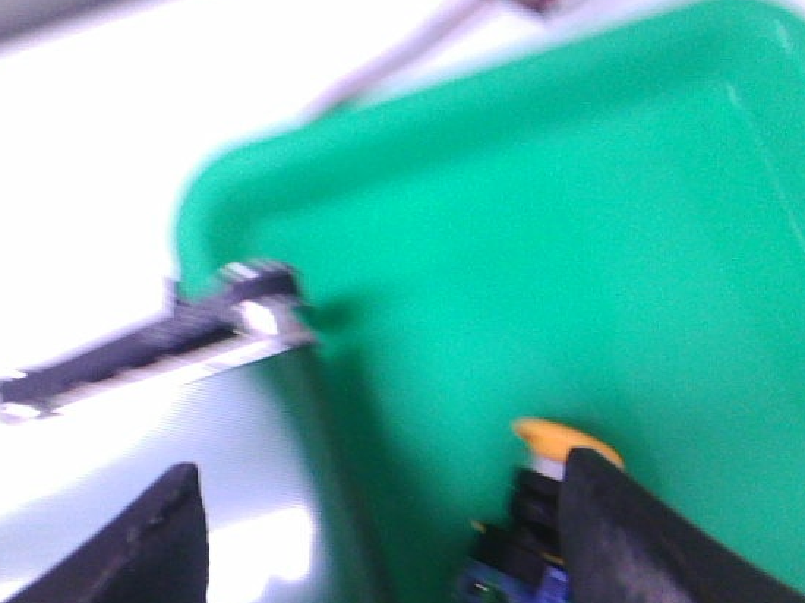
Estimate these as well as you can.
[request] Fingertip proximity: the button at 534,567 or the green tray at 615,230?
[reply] the button
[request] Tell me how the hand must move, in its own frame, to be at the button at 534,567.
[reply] 0.050 m to the right / 0.091 m down / 0.096 m forward
